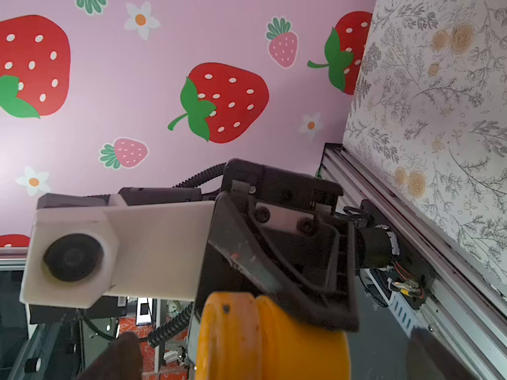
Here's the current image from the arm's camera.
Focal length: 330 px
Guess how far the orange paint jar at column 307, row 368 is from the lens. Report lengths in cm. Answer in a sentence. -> The distance between the camera and the orange paint jar at column 307, row 368 comes out to 9.0 centimeters.
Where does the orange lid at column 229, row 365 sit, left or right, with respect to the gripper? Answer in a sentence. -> Measured against the claw, the orange lid at column 229, row 365 lies left.
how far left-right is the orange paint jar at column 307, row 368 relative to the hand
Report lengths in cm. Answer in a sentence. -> The side offset from the fingertips to the orange paint jar at column 307, row 368 works out to 0.9 centimeters right.
